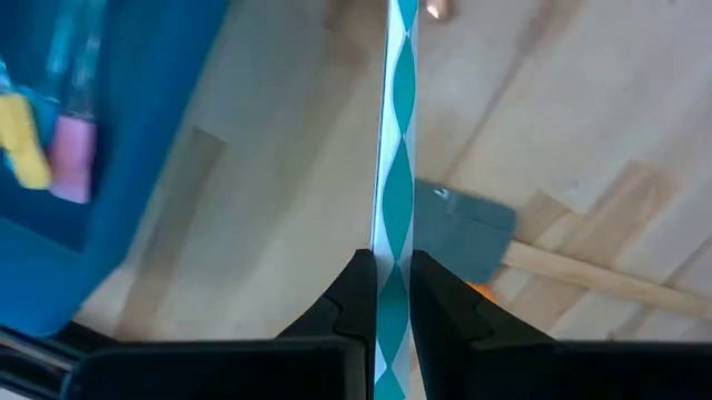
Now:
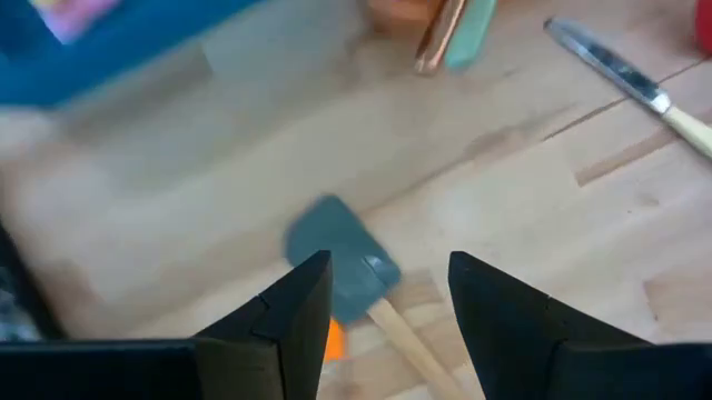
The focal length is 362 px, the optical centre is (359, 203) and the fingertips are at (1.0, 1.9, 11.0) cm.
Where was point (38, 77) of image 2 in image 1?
[96, 255]
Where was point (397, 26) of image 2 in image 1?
out of view
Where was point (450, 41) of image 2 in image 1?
out of view
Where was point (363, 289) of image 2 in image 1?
[486, 246]
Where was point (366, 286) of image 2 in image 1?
[488, 241]
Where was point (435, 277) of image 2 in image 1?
[551, 194]
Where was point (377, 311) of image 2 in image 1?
[510, 256]
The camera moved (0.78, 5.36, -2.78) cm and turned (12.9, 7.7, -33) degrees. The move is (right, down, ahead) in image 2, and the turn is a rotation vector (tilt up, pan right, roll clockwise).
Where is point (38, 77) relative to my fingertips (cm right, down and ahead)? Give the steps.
In image 1: (96, 255)
Lens distortion: small
With the camera's turn undone = (96, 255) rotated by (-12.9, -7.7, 33) degrees = (4, 157)
Parallax in y = 157 − 77 = 80 px
Pixels from centre = 157 − 203 = -46 px
Depth = (focal length × move down − pixels from centre × move ahead) ÷ parallax = (362 × 5.36 − (-46) × (-2.78)) ÷ 80 = (1940.32 − 127.88) ÷ 80 = 1812.44 ÷ 80 = 22.7 cm
Right of the camera ≈ -20.4 cm
Down from the camera ≈ -8.0 cm
Offset = (right, down, depth) − fingertips = (-20.4, -8.0, 22.7) − (1.0, 1.9, 11.0) = (-21.4, -9.9, 11.7) cm
Would the fingertips close on that exact spot? no
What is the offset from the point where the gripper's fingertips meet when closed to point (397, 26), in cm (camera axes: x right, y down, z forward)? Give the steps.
In image 1: out of view, so can't triangulate
Depth by eye ≈ 24.1 cm
Right of the camera = (x − centre x) × depth ÷ focal length = (397 − 359) × 24.1 ÷ 362 = 2.5 cm
Down from the camera = (y − centre y) × depth ÷ focal length = (26 − 203) × 24.1 ÷ 362 = -11.8 cm
Offset = (right, down, depth) − fingertips = (2.5, -11.8, 24.1) − (1.0, 1.9, 11.0) = (1.5, -13.7, 13.1) cm
Would the fingertips close on that exact spot? no
